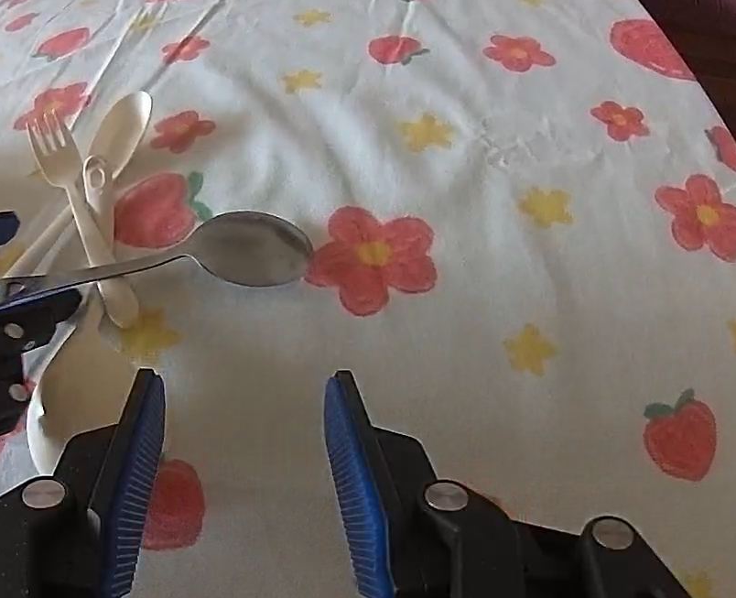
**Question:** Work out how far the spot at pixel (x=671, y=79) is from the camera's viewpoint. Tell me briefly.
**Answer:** 12.1 in from the camera.

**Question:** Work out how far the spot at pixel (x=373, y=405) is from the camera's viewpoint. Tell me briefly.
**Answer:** 7.8 in from the camera.

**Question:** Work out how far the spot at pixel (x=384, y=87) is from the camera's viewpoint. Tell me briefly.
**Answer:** 11.9 in from the camera.

